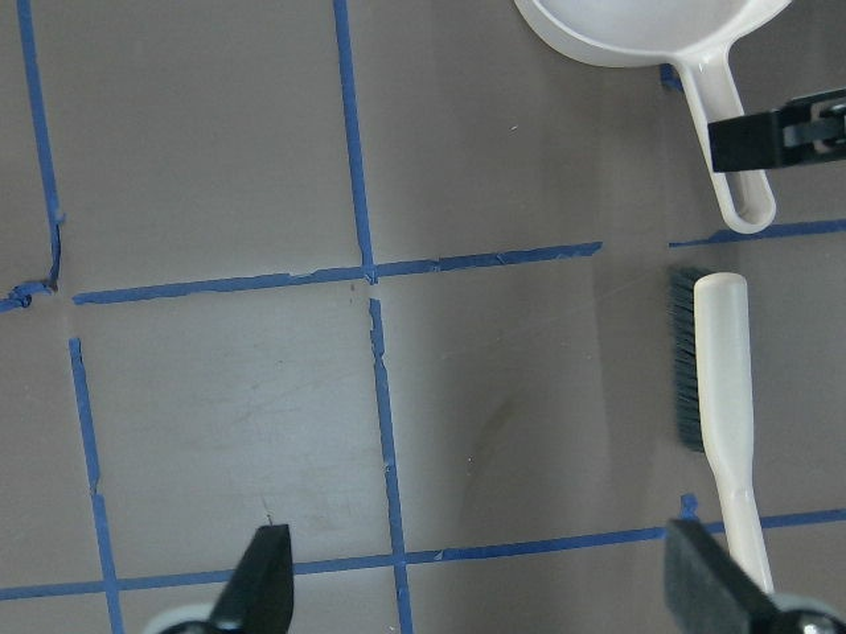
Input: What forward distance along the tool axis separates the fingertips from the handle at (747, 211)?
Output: 0.283m
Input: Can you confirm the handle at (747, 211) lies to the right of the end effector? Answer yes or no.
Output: Yes
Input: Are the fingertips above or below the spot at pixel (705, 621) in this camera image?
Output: Above
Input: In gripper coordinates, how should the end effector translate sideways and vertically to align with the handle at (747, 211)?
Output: Right by 0.210m, up by 0.101m
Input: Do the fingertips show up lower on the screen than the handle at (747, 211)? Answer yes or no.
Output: Yes
